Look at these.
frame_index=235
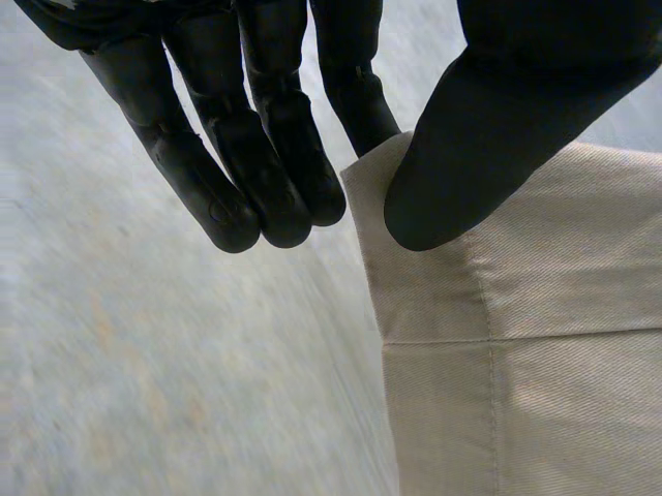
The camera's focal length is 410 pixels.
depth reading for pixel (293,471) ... 0.57 m
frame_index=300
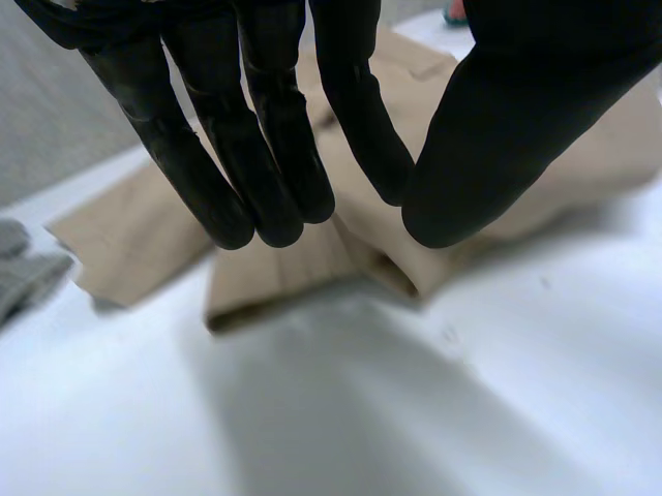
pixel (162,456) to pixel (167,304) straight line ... 0.10 m
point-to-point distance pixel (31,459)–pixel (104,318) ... 0.09 m
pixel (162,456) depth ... 0.19 m
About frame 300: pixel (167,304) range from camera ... 0.27 m
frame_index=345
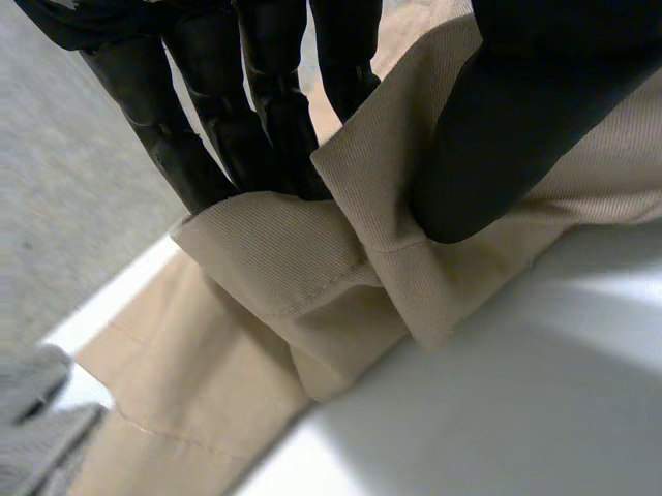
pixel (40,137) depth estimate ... 0.49 m
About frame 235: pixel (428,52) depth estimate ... 0.84 m
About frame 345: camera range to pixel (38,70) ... 0.48 m
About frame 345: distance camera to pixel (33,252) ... 0.51 m
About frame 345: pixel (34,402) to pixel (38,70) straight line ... 0.41 m
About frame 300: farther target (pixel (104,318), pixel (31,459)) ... pixel (104,318)
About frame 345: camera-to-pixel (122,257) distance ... 0.56 m
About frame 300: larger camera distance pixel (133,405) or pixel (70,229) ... pixel (70,229)
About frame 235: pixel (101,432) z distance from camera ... 0.55 m
